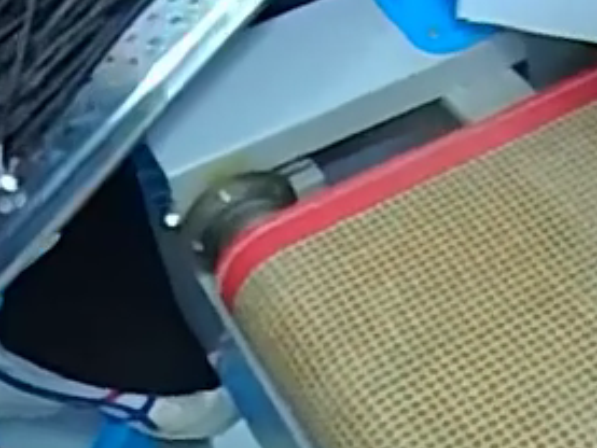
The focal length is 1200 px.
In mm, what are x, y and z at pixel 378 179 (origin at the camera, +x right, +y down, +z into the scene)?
(39, -22, 586)

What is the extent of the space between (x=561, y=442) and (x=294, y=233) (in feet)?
0.537

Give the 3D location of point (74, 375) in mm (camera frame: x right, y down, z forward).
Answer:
(-182, 124, 1003)

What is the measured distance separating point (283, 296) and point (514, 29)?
0.189m

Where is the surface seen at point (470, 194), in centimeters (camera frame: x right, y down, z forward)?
(8.4, -1.4, 57.9)

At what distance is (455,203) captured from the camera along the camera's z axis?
22.68 inches

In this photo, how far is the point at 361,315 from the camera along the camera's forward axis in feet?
1.804

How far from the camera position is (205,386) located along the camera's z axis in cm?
102.0

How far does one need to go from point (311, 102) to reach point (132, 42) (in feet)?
0.408

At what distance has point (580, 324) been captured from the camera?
0.525 metres

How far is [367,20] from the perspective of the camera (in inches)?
26.41

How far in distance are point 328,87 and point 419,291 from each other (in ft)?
0.444

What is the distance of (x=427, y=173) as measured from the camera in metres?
0.599

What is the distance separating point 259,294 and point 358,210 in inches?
2.49

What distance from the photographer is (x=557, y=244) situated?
549mm

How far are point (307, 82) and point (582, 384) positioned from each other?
223 mm

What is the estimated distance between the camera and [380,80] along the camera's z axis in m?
0.628

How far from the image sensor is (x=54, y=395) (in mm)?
1021
